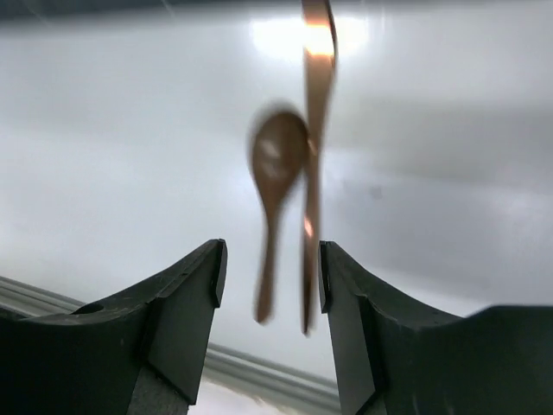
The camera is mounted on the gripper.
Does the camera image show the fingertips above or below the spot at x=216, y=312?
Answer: above
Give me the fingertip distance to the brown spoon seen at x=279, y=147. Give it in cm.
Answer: 5.9 centimetres
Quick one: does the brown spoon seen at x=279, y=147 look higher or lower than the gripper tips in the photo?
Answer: higher
